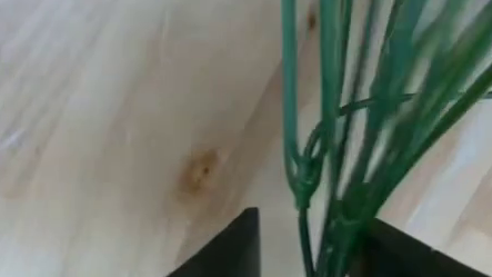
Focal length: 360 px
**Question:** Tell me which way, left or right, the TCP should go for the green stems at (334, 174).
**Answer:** The green stems at (334, 174)? right.

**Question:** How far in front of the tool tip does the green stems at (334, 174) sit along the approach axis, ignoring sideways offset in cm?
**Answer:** About 0.5 centimetres, forward only.

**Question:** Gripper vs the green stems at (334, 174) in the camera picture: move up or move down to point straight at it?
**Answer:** Up in the wrist-cam view.

